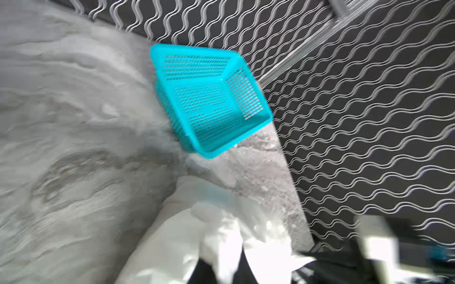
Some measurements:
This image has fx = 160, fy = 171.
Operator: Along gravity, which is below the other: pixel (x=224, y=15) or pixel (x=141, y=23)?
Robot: Pixel (x=141, y=23)
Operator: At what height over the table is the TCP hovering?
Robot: Roughly 278 mm
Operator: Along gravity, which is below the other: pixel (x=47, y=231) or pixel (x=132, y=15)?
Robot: Pixel (x=47, y=231)
